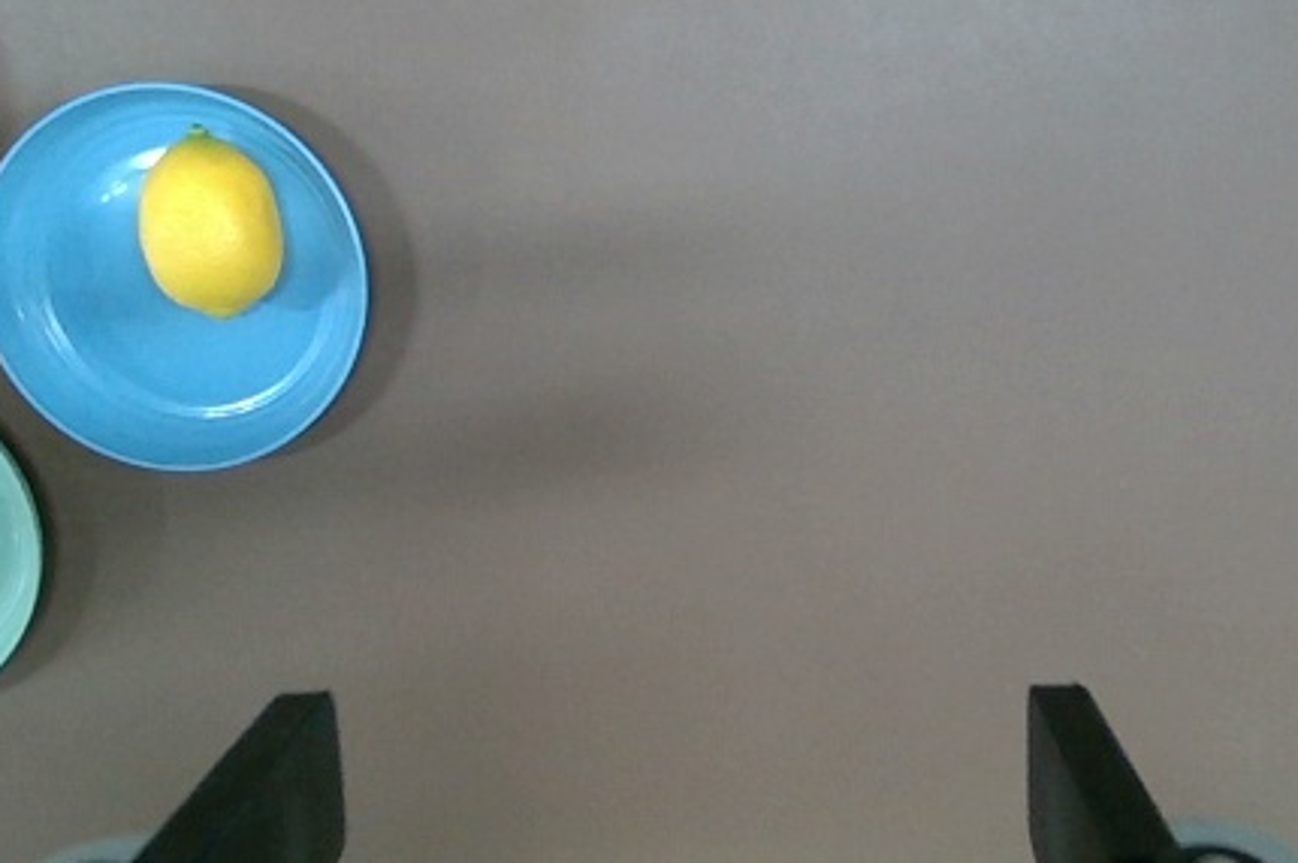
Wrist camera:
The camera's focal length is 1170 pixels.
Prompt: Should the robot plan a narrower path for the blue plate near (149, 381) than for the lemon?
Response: no

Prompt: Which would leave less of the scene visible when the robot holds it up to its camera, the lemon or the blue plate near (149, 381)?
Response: the blue plate

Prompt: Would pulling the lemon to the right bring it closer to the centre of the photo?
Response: yes

